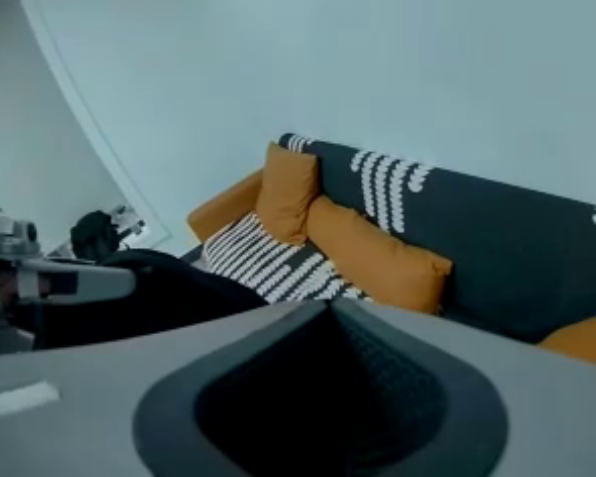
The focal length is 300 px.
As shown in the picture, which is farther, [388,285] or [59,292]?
[388,285]

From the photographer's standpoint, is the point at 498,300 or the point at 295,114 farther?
the point at 295,114

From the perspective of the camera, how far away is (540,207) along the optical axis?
0.397 meters

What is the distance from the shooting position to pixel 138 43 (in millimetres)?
1582

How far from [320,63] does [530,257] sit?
2.325 ft

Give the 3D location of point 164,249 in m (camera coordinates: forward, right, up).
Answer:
(2.241, -0.980, -0.108)

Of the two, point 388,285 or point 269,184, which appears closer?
point 388,285

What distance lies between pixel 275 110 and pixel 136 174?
1165 mm

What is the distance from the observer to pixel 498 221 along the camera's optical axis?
477 millimetres

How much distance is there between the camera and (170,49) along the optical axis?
1652 millimetres

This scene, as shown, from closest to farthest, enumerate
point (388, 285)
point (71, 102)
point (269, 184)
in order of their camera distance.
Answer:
point (388, 285), point (269, 184), point (71, 102)

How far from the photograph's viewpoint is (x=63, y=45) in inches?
57.03

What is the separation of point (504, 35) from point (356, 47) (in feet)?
1.206

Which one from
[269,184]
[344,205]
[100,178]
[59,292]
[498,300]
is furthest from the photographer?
[100,178]

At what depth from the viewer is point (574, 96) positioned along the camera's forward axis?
0.260 meters

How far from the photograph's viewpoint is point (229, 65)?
1575 mm

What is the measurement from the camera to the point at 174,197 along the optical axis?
2.089m

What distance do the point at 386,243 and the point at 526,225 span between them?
0.365 metres

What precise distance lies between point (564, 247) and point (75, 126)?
2.530 m

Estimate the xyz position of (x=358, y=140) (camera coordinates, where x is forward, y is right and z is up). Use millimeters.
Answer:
(855, 178, 285)

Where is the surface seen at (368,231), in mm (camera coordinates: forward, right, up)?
(832, 192, 15)

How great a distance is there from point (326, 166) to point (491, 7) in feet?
2.622

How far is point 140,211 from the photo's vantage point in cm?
206.4
